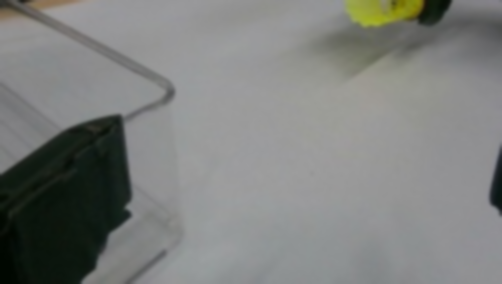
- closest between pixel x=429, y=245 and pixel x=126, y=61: Pixel x=126, y=61.
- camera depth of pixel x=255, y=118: 25.4 cm.
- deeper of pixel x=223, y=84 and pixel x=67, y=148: Pixel x=223, y=84.
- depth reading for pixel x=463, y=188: 21.0 cm.
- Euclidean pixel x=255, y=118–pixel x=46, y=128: 13.1 cm.
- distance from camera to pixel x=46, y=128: 23.7 cm.
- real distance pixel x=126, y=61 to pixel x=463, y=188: 19.4 cm.
